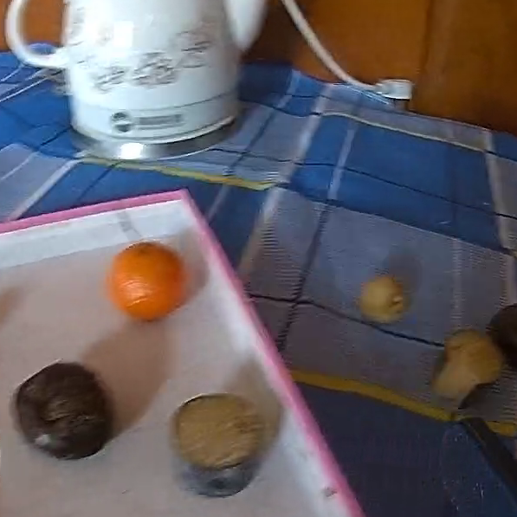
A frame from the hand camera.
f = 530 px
[request] To get to the orange at pixel (147,274) in this view, which way must the dark wrinkled fruit at pixel (61,403) slide, left or right?
[reply] right
[request] Would a person carrying the dark wrinkled fruit at pixel (61,403) over to the small nut-like fruit at pixel (384,301) have to move it toward the right or the left side of the photo?
[reply] right
[request] Say right or left: which way should the white kettle at pixel (158,35) move to be centred horizontally in this photo?
[reply] right
[request] In screen terms, is the small nut-like fruit at pixel (384,301) up or down from the dark wrinkled fruit at pixel (61,403)?
[reply] up
